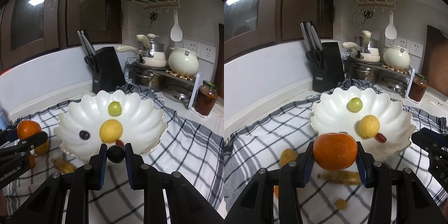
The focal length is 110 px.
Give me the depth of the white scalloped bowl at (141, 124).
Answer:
31.1 cm
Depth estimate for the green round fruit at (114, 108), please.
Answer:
33.7 cm
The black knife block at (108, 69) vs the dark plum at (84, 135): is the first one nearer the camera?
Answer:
no
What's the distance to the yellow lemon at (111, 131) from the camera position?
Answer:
23.9 cm
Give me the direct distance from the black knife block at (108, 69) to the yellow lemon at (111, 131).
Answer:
32.1 cm
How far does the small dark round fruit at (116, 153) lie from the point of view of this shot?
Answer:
11.0 cm
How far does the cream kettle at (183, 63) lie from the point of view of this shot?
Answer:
35.2 cm
